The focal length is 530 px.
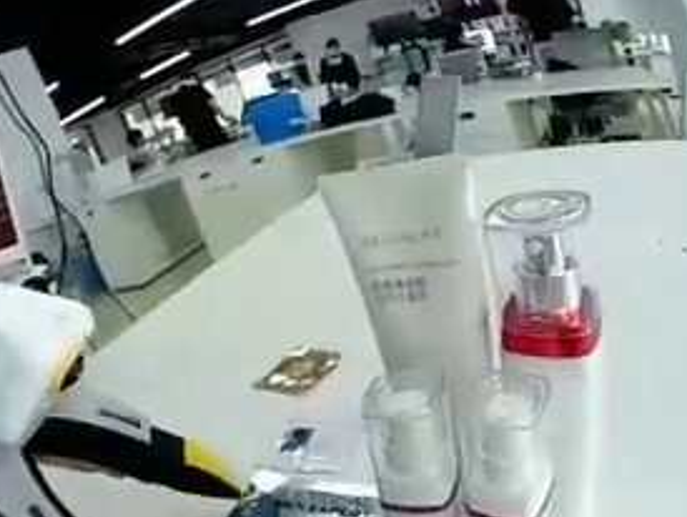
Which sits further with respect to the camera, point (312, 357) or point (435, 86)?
point (435, 86)

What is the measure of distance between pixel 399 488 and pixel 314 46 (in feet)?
19.63

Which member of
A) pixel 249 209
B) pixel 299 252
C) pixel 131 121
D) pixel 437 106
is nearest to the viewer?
pixel 299 252

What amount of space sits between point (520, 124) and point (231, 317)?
228.6 centimetres

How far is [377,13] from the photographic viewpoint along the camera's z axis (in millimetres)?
5387

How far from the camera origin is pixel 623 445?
10.93 inches

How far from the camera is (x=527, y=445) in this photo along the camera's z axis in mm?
153

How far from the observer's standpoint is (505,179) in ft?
2.99

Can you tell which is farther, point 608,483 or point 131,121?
point 131,121

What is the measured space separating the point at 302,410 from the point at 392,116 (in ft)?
7.75

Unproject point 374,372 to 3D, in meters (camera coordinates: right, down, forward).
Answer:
(0.027, 0.092, 0.431)

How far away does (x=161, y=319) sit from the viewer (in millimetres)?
713

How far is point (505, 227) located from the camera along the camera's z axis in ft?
0.61

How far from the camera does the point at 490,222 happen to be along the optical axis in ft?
0.62

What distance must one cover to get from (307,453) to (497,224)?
23.5 centimetres

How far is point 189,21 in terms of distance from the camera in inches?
206.30

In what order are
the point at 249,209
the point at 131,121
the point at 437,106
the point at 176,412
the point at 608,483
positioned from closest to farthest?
the point at 608,483 < the point at 176,412 < the point at 437,106 < the point at 249,209 < the point at 131,121

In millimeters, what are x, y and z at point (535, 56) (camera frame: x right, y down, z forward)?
(1425, -1462, 3428)

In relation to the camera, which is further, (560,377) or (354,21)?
(354,21)

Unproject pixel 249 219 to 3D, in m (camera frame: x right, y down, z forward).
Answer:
(-0.529, -0.226, 3.013)

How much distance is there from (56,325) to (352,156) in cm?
287.4

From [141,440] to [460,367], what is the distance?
178 millimetres

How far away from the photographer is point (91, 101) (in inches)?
197.60
